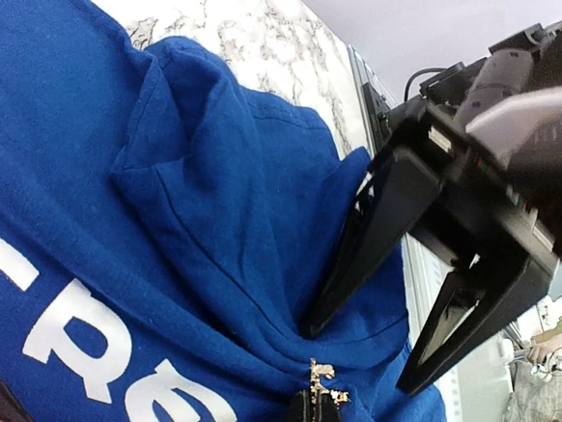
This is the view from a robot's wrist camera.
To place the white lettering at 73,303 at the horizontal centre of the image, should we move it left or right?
Right.
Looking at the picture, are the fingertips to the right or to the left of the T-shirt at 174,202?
Right.
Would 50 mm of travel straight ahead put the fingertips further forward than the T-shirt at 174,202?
Yep.
